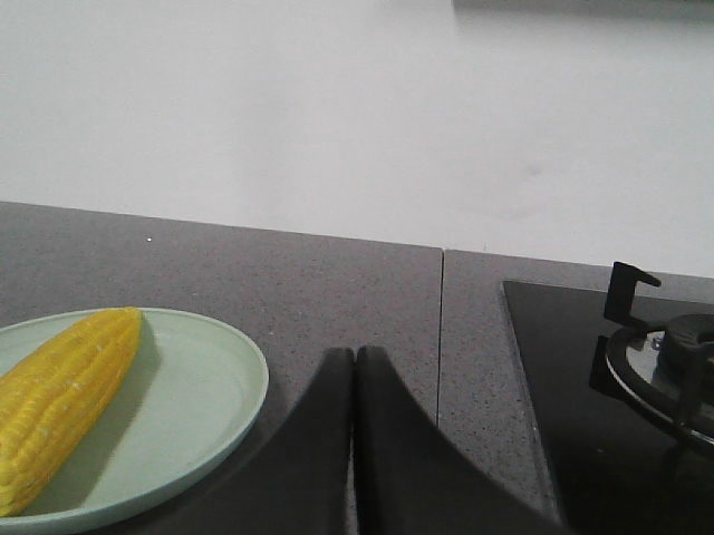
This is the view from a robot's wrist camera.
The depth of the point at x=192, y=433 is 30.2 cm.
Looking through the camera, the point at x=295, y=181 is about 67.3 cm away.
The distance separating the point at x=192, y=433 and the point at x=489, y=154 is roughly 45.5 cm.
